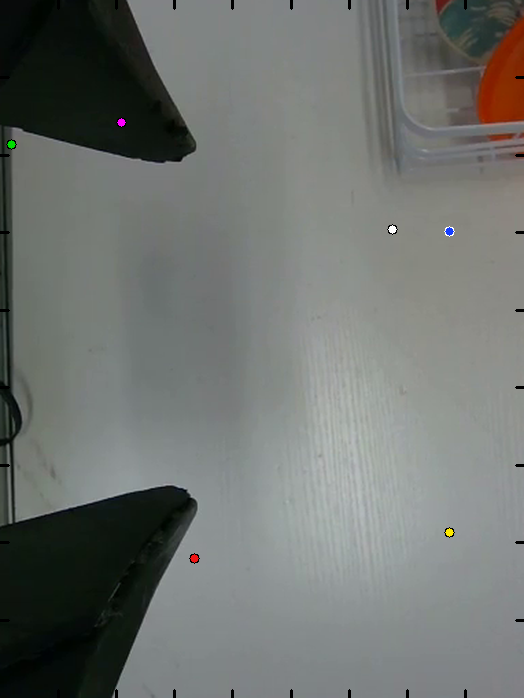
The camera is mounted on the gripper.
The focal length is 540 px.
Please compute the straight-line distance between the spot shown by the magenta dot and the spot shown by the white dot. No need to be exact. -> 31 cm
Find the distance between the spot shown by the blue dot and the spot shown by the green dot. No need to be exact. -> 36 cm
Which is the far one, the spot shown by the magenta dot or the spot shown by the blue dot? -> The spot shown by the blue dot
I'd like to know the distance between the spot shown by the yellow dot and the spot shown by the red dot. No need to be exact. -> 18 cm
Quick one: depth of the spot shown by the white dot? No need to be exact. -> 40 cm
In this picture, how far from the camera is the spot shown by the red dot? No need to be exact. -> 40 cm
